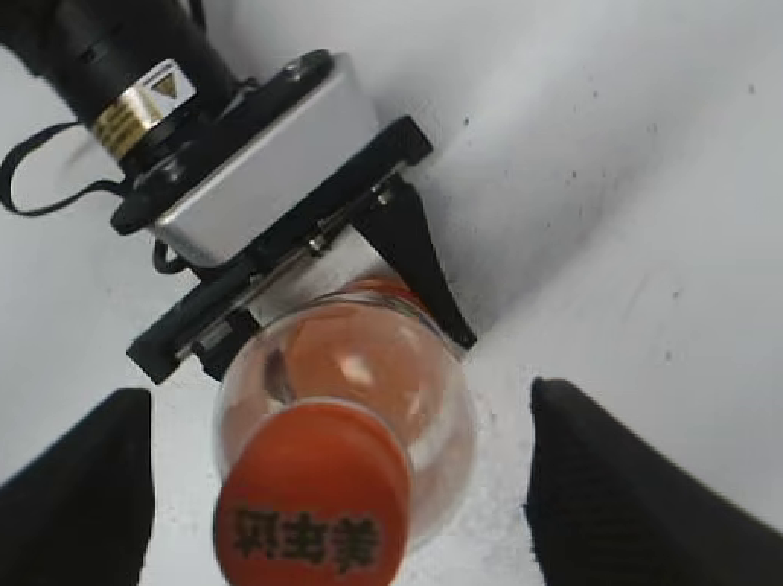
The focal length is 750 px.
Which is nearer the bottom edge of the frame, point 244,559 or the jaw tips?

Point 244,559 is closer to the bottom edge than the jaw tips.

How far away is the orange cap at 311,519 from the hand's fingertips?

Right now, the orange cap at 311,519 is 20 millimetres from the gripper tips.

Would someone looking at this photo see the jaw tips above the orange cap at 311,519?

Yes.

